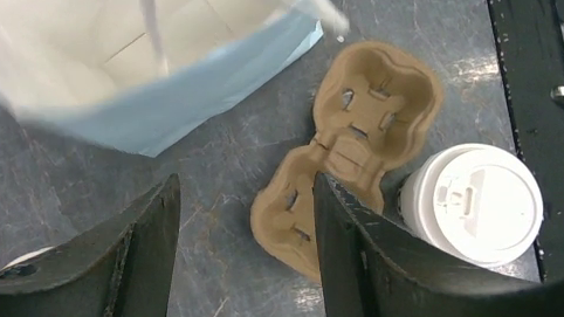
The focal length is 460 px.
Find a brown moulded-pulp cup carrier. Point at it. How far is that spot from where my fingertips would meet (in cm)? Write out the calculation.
Where the fingertips would meet: at (246, 185), depth ≈ 14.9 cm
Brown moulded-pulp cup carrier: at (378, 102), depth ≈ 44.7 cm
Ahead = object depth − fingertip depth = 44.7 − 14.9 = 29.8 cm
Right of the fingertips ≈ 12.6 cm
Down from the fingertips ≈ -4.3 cm
Straight-line distance = √(ahead² + right² + down²) = √(29.8² + 12.6² + (-4.3)²) = 32.6 cm
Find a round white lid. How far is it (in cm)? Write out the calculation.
Pixel: (487, 195)
Edge pixels: (447, 164), (529, 246)
Apparent size = √((529 − 447)² + (246 − 164)²) = 116 px
Real size ≈ 7.8 cm
Distance from the camera = focal length × real size ÷ apparent size = 460 × 7.8 ÷ 116 = 30.9 cm
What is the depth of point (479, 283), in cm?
6.5
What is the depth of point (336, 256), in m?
0.111
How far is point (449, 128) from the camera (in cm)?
44.3
